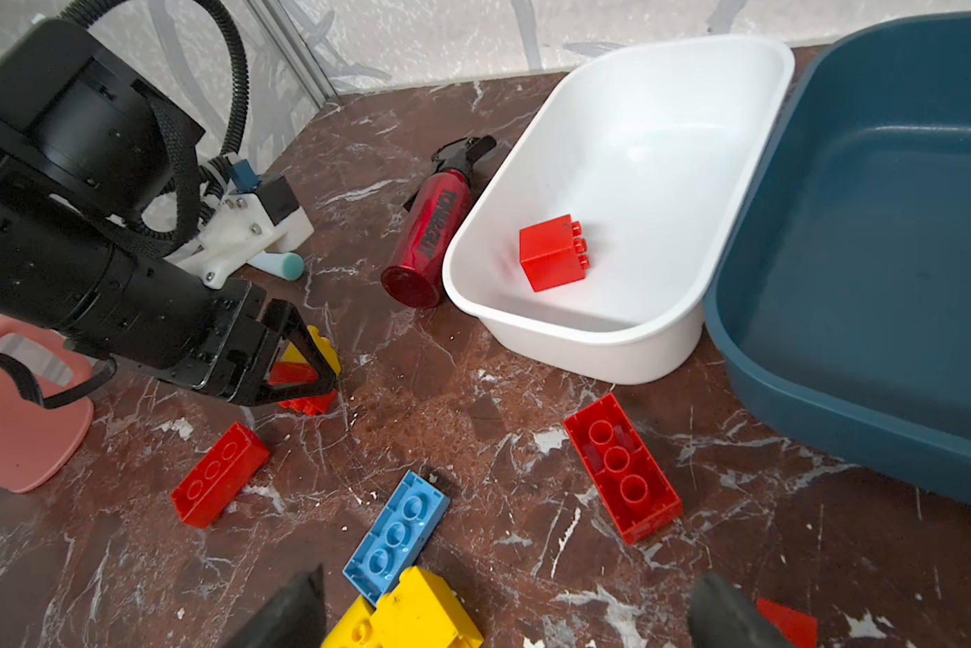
Looking at this image, which object is farther from the gripper's fingertips: the teal-blue container @ (943, 297) or the blue brick @ (386, 554)? Answer in JSON. Answer: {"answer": "teal-blue container"}
Which vertical image direction gets the gripper lined up with the white container @ (635, 153)? Answer in JSON. Answer: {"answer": "up"}
In image coordinates, must the white container @ (635, 153) move up or down to reach the red lego @ (639, 496)? Answer in JSON. Answer: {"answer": "down"}
If the robot picked up the teal-blue container @ (943, 297), would it need to carry it left or right to reach the red lego @ (639, 496)? Answer in JSON. Answer: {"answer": "left"}
So in this frame, is the white container @ (635, 153) off to the right or the left of the gripper? Answer in JSON. Answer: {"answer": "right"}
Benchmarked against the teal-blue container @ (943, 297), is the white container @ (635, 153) farther or closer from the viewer's standpoint? Answer in JSON. Answer: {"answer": "farther"}
The red lego @ (639, 496) is staying where it is; to get the white container @ (635, 153) there, must it go farther from the camera or closer to it? Answer in JSON. Answer: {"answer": "closer"}
